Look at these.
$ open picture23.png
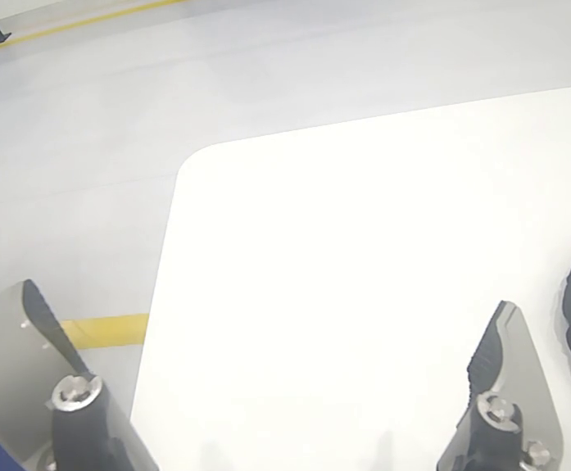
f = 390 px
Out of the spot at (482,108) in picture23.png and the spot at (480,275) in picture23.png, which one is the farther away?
The spot at (482,108) in picture23.png
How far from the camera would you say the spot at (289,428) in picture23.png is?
282 millimetres
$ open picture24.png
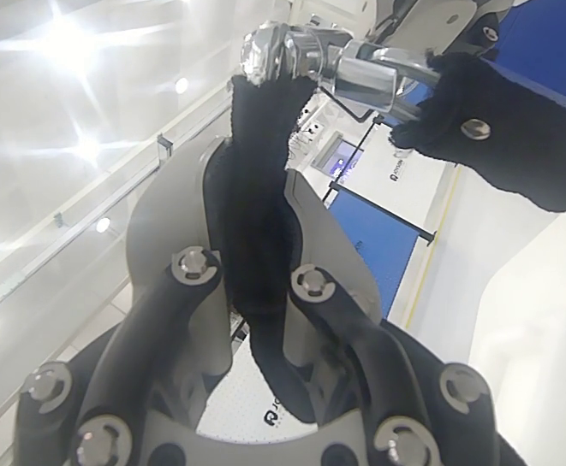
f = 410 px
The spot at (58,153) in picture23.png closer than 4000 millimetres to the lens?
Yes
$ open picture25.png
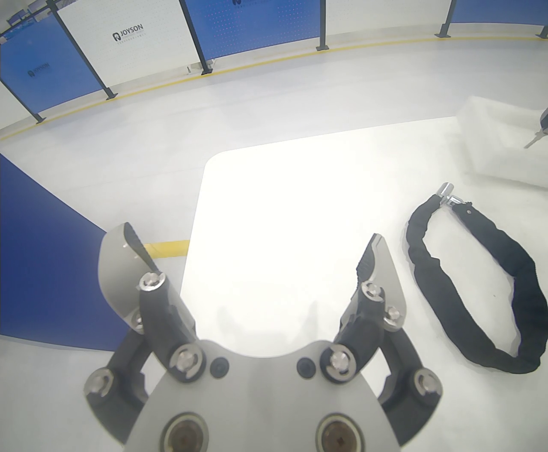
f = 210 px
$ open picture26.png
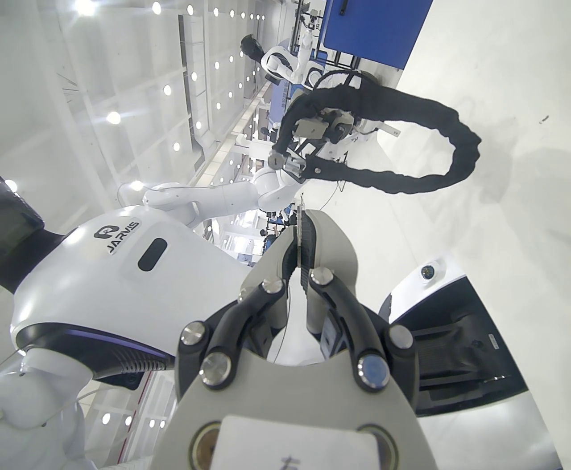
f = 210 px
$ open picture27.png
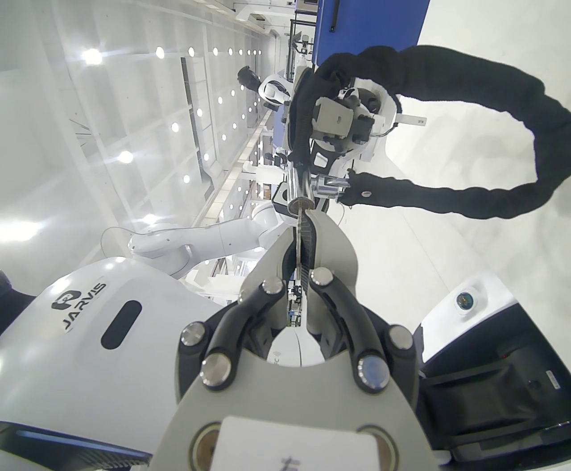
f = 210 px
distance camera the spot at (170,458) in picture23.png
285 millimetres
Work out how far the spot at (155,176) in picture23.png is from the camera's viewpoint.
1656 millimetres
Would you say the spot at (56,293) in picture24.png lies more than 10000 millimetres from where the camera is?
No
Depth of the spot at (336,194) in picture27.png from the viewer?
176 millimetres
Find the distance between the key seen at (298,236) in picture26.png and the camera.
113 millimetres
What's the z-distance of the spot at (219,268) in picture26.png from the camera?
440 millimetres
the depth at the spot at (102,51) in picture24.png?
4168 millimetres
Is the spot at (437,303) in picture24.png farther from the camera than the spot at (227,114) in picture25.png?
Yes
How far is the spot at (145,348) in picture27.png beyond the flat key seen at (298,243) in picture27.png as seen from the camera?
162 millimetres
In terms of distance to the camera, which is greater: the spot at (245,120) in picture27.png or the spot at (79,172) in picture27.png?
The spot at (245,120) in picture27.png
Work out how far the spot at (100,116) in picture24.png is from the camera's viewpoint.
4378 millimetres
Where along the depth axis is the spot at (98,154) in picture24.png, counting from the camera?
4506 millimetres
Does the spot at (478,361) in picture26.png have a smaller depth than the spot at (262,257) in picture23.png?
No
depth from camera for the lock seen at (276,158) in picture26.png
257 millimetres
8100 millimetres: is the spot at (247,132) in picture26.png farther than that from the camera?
No
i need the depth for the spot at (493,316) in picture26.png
243 millimetres
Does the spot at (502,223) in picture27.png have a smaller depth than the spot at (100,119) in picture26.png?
Yes
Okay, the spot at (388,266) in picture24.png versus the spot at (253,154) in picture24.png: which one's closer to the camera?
The spot at (253,154) in picture24.png
